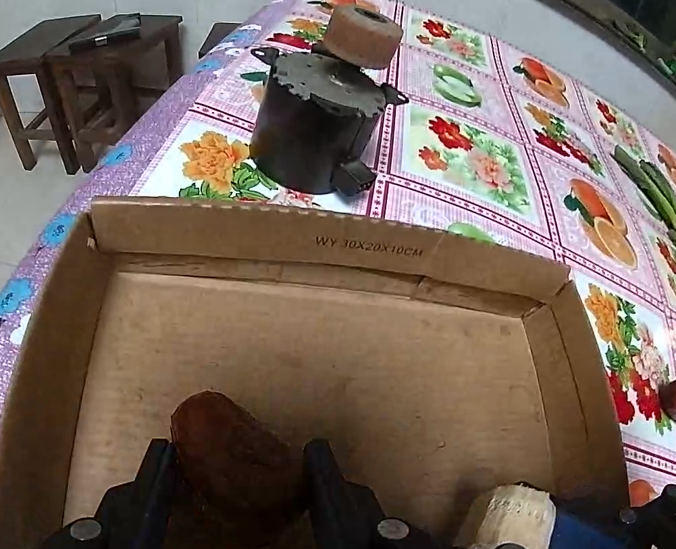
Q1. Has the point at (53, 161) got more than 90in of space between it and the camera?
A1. No

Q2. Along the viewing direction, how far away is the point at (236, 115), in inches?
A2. 8.9in

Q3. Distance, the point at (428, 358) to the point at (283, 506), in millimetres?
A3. 91mm

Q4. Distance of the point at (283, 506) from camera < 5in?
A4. Yes

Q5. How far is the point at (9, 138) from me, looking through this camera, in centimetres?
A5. 127.1cm

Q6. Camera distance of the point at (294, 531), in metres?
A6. 0.110m

